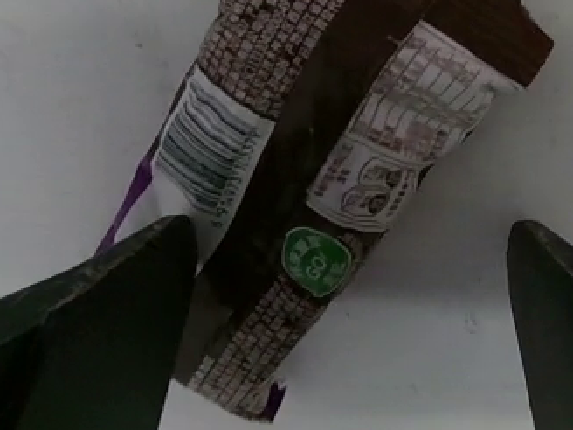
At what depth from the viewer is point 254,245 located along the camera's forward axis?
0.477 ft

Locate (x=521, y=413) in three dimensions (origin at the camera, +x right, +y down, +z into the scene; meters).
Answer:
(0.058, 0.049, 0.167)

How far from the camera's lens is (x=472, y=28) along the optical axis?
11.8 centimetres

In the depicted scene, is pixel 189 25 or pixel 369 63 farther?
pixel 189 25

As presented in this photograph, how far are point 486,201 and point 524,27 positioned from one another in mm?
41

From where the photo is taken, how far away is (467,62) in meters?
0.119

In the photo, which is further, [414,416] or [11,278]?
[11,278]

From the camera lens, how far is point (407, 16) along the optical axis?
118 mm

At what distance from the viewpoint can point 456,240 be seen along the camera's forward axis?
5.95 inches

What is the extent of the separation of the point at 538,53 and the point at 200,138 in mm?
68

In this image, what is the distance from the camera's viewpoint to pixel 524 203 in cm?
14.2

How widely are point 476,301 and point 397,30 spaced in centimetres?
6.9

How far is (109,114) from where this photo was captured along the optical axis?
16.5cm

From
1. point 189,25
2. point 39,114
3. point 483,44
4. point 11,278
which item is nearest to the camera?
point 483,44

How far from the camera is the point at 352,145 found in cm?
12.9

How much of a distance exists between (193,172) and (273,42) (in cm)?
3.3

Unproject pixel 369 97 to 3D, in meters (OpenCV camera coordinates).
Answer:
(0.015, -0.022, 0.124)

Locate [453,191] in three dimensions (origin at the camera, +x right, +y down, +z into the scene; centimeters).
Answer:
(3.6, -0.5, 14.6)

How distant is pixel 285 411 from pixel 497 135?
97 mm

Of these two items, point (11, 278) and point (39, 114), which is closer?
point (39, 114)

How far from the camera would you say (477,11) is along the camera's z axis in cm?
11.8

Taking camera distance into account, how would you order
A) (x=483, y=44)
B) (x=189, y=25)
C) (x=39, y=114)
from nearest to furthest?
(x=483, y=44), (x=189, y=25), (x=39, y=114)

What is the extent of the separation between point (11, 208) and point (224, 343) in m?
0.072
